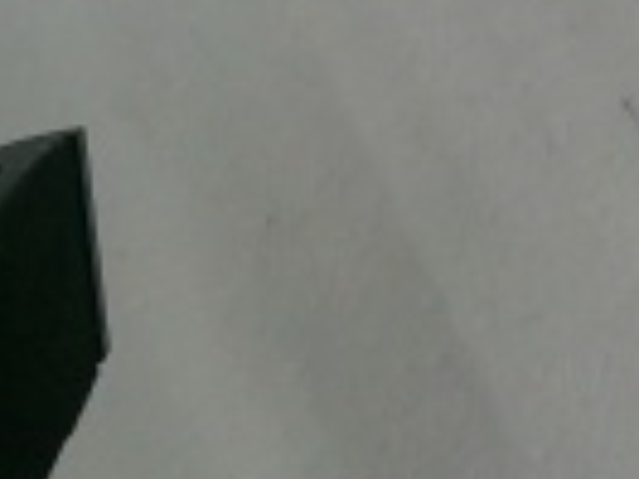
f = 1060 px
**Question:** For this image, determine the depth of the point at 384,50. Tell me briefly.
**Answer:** The depth is 19.7 centimeters.

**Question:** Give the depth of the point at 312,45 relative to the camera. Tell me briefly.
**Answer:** 19.7 centimeters from the camera.

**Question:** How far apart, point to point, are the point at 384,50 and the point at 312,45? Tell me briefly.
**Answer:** Just about 1.4 centimeters.

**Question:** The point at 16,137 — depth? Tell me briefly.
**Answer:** The depth is 19.6 centimeters.

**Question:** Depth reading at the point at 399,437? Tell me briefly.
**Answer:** 19.6 centimeters or so.

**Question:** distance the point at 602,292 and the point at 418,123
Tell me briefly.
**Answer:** Around 4.7 centimeters, point to point.

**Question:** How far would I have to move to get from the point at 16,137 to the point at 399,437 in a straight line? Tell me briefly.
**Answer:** About 8.9 centimeters apart.

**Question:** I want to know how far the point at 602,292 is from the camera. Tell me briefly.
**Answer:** It's roughly 19.6 centimeters from the lens.

